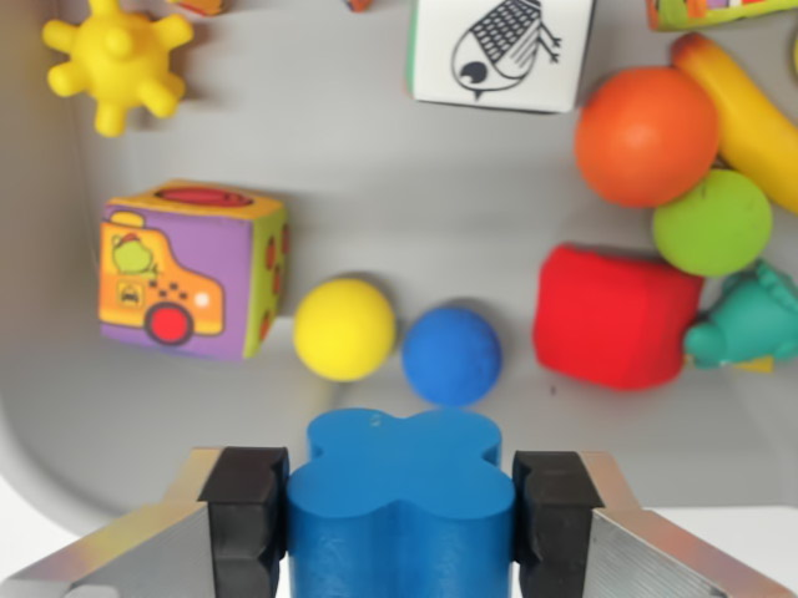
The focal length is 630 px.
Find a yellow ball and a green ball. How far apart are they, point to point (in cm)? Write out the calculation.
Yellow ball: pixel (344, 328), depth ≈ 35.5 cm
Green ball: pixel (712, 222), depth ≈ 33.7 cm
Gap in the image plane ≈ 20.5 cm
Depth gap = 35.5 - 33.7 = 1.8 cm
Distance = √(gap in the image plane² + depth gap²) = √(20.5² + 1.8²) = 20.6 cm
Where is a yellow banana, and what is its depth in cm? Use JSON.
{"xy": [746, 112], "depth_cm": 34.0}
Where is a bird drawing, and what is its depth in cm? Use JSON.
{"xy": [501, 50], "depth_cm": 29.1}
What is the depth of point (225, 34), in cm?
36.5
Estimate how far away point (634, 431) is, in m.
0.396
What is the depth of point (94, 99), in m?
0.370
